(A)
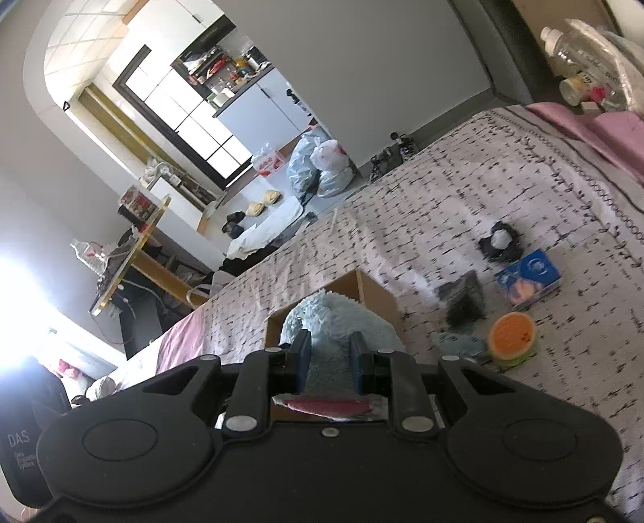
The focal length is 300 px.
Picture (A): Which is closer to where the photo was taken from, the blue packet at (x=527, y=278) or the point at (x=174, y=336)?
The blue packet at (x=527, y=278)

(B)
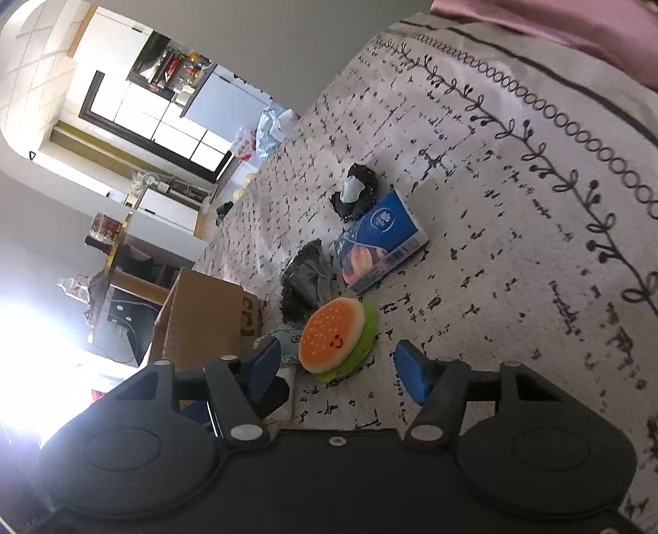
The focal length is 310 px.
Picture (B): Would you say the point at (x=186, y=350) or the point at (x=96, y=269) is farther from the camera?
The point at (x=96, y=269)

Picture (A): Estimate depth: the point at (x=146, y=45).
1877 millimeters

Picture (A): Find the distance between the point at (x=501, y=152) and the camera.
415 millimeters

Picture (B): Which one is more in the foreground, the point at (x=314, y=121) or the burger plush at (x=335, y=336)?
The burger plush at (x=335, y=336)

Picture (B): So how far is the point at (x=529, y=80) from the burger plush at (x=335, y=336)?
230 millimeters

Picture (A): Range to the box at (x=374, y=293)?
330 millimeters

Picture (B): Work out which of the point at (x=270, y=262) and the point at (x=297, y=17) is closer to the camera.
The point at (x=270, y=262)

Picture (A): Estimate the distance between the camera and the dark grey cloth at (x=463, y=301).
310 millimeters

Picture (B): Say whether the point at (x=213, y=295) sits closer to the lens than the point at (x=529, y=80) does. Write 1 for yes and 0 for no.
0

